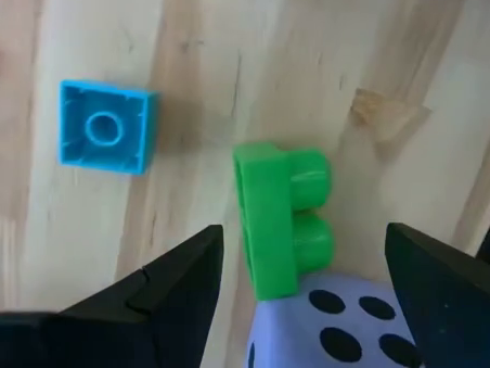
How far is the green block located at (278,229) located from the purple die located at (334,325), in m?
0.046 m
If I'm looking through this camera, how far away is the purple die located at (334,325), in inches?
5.6 in
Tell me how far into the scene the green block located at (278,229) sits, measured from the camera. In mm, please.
141 mm
